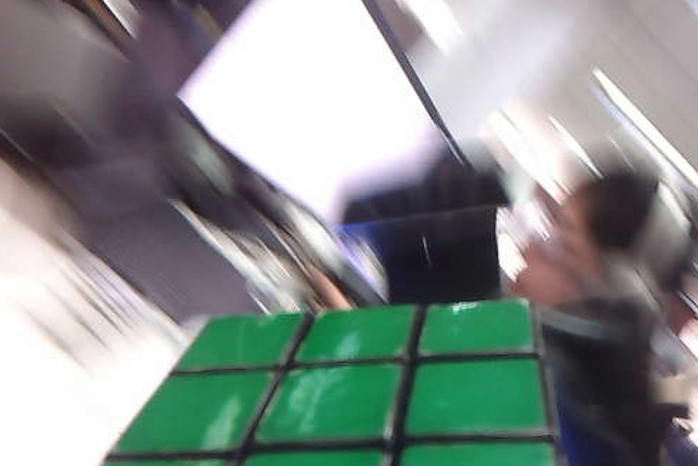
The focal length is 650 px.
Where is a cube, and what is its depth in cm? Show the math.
Location: (343, 402)
Endpoints: (271, 405), (396, 401)
Apparent size = sqrt((396 - 271)^2 + (405 - 401)^2) = 125 px
Physical size ≈ 1.7 cm
Distance from the camera = focal length * physical size / apparent size = 650 * 1.7 / 125 = 8.8 cm
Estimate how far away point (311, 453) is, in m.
0.076
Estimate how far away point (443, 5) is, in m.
3.565
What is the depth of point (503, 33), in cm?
360.4
